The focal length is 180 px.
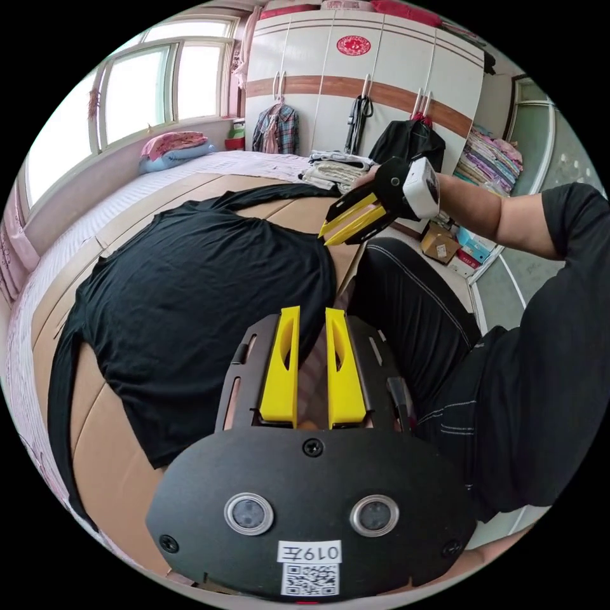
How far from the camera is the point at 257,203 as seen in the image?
651 millimetres

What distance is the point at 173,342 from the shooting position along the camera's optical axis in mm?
298

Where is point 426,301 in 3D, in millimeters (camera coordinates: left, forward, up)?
(-343, 451, 22)

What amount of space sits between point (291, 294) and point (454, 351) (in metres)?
0.481

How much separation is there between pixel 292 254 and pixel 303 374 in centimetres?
31.1

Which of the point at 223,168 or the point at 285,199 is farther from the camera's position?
the point at 223,168

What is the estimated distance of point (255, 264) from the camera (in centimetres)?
44.1

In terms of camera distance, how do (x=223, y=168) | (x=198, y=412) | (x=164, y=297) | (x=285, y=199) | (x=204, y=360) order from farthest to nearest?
(x=223, y=168) → (x=285, y=199) → (x=164, y=297) → (x=204, y=360) → (x=198, y=412)

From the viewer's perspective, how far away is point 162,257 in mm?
429

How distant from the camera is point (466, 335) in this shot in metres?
0.401

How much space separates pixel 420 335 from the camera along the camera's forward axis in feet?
1.527

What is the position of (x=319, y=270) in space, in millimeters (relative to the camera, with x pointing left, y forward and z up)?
(-32, 453, 100)

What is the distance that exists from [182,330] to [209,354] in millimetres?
89

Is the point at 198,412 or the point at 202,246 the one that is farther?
the point at 202,246

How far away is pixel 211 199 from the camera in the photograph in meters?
0.665

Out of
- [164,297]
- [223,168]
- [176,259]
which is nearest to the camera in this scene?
[164,297]

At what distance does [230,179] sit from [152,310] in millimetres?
959

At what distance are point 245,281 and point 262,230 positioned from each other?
8.19 inches

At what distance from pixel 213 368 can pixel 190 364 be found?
0.048m

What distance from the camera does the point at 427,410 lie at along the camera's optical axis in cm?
40.7

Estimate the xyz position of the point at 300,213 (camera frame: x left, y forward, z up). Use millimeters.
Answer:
(27, 625, 362)

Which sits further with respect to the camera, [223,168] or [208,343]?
[223,168]

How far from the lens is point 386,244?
0.521 metres
